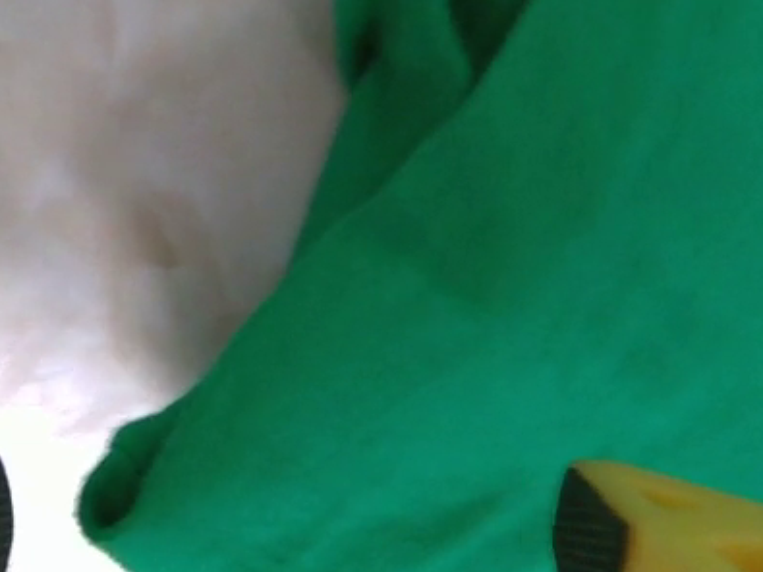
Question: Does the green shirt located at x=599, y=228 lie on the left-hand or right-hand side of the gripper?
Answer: Should be right.

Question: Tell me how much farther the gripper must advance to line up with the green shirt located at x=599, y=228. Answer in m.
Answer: It's 0.053 meters.

